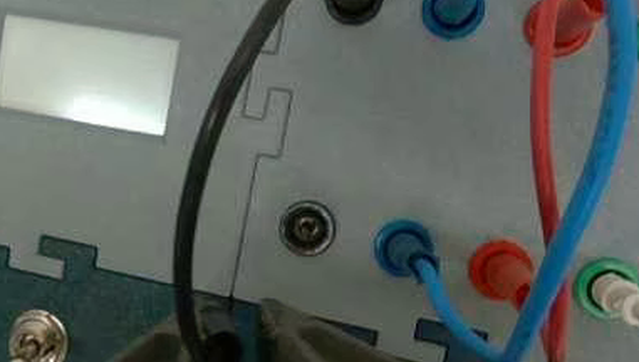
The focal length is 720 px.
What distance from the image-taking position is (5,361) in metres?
0.184

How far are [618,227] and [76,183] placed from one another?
0.130 m

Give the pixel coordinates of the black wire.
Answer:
[223, 103]

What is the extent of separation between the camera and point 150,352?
105 millimetres

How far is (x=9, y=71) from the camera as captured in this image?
0.588 ft

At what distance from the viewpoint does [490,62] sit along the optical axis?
6.81 inches

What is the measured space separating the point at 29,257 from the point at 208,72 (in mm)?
69

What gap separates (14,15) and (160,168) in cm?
5.7

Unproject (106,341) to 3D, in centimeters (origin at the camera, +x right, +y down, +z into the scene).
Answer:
(-5.6, 4.3, 18.2)

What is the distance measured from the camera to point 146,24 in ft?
0.580

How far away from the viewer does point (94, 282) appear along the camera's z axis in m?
0.181

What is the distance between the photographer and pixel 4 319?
18.3 centimetres

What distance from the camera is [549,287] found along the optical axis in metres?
0.090

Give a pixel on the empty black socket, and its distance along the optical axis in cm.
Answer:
(306, 230), 17.6 cm

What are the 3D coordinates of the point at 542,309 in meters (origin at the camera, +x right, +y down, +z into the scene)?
(0.026, 0.016, 0.092)

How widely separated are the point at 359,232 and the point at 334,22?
51 millimetres
